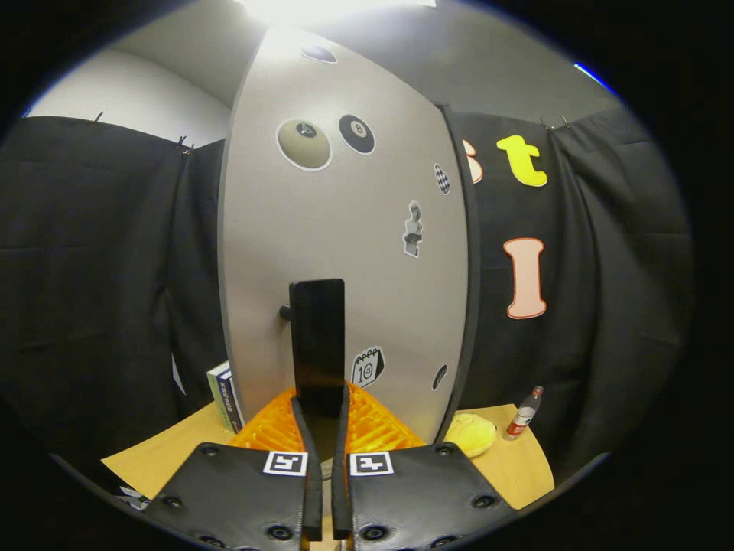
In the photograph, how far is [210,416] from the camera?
0.22 meters

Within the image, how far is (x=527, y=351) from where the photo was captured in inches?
9.83

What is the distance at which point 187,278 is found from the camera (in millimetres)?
344

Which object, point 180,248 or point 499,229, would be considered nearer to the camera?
point 499,229

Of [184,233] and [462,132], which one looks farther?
[184,233]

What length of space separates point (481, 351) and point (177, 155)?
61.8cm

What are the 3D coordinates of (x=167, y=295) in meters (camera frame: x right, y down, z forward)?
(-0.351, 0.038, 0.340)

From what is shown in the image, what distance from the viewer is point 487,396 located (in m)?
0.26

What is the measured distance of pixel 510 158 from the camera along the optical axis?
25.0 centimetres

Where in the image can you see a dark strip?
(471, 268)

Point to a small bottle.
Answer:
[523, 413]

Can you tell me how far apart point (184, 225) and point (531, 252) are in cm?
52.2

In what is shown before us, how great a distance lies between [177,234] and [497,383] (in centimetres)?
55.7

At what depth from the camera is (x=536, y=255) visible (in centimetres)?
24.8

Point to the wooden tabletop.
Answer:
[180, 452]

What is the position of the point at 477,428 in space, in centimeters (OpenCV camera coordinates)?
(11.1, 16.0, 17.7)

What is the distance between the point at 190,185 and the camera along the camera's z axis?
0.34 m

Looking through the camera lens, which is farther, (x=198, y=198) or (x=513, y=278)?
(x=198, y=198)

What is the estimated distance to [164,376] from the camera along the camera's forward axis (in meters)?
0.32

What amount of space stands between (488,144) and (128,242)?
58.4 centimetres
